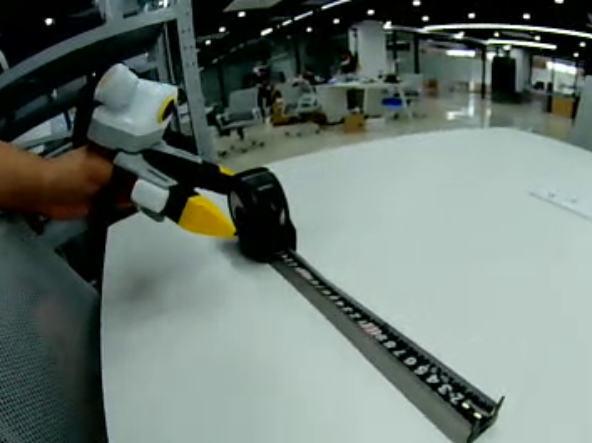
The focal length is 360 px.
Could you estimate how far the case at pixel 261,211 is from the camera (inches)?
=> The depth is 13.9 in.
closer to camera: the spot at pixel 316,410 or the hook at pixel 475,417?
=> The hook at pixel 475,417, I think.
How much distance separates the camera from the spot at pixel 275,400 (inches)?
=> It's about 7.5 in away.
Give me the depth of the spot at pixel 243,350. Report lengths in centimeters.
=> It's roughly 24.2 cm from the lens.
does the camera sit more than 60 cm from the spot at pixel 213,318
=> No.
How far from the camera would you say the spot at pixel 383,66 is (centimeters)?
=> It's roughly 555.3 cm from the lens.
